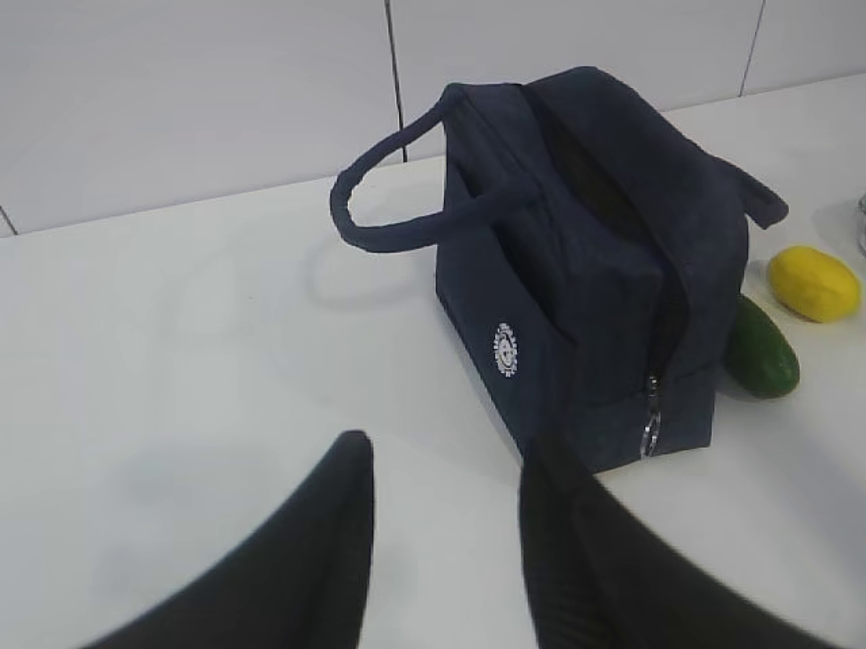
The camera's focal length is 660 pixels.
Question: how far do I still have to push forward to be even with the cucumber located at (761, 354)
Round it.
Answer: 32 centimetres

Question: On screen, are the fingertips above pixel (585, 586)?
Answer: yes

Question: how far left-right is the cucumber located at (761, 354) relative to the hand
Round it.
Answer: right by 22 centimetres

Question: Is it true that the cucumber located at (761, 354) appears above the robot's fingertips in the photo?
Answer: yes

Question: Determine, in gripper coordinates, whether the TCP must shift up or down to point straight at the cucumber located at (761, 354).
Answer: down

